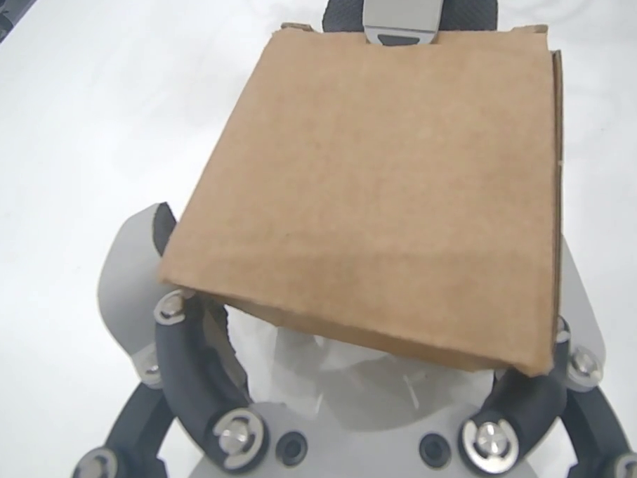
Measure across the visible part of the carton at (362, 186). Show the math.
True size ≈ 8.7 cm
Opposite edges: (201, 174), (561, 203)
Apparent size = √((561 − 201)² + (203 − 174)²) = 361 px
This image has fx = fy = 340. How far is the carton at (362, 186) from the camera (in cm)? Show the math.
Distance = focal length × true size ÷ apparent size = 340 × 8.7 ÷ 361 = 8.2 cm
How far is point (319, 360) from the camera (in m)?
0.14
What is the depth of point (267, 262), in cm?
7.4
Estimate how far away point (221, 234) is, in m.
0.08
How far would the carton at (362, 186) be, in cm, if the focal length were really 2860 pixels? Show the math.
Distance = focal length × true size ÷ apparent size = 2860 × 8.7 ÷ 361 = 68.9 cm
